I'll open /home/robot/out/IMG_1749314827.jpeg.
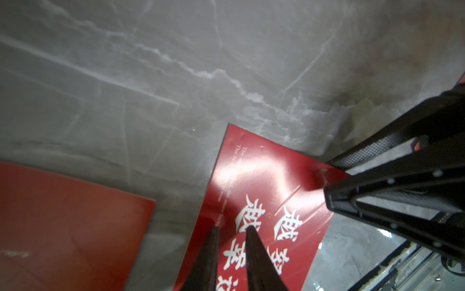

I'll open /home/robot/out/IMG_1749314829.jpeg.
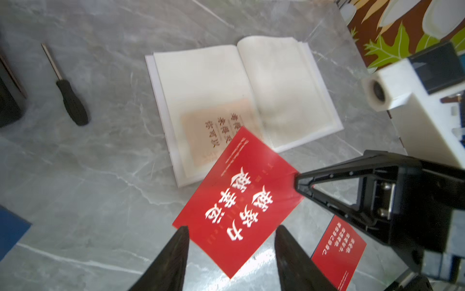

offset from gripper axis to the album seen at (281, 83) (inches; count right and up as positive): +4.7, +1.3
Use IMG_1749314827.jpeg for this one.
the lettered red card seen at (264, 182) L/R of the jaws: right
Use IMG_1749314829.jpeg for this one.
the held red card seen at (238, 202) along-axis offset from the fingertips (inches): 2.8
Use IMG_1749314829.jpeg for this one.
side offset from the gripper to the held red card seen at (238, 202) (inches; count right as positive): +0.3
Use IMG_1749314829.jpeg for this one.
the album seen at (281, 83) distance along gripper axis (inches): 13.7
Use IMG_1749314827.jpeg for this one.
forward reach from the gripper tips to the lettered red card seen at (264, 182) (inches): 0.8
